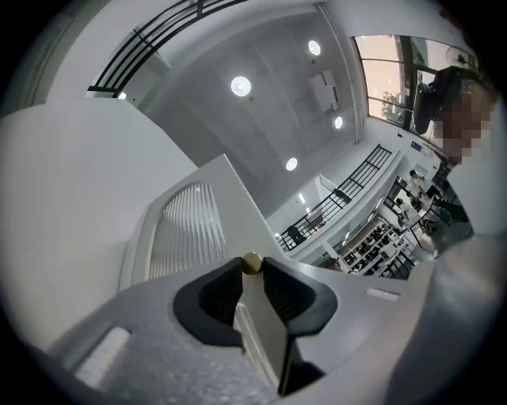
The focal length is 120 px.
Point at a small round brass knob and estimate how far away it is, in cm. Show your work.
Location: (252, 262)
Endpoints: (251, 274), (252, 252)
Apparent span = sqrt((252 - 251)**2 + (274 - 252)**2) = 22 px
Real span ~ 1.7 cm
Depth = focal length * real span / apparent span = 120 * 1.7 / 22 = 9.3 cm
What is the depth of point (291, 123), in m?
4.124
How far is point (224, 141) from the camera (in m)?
4.002
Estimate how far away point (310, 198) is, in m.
6.123
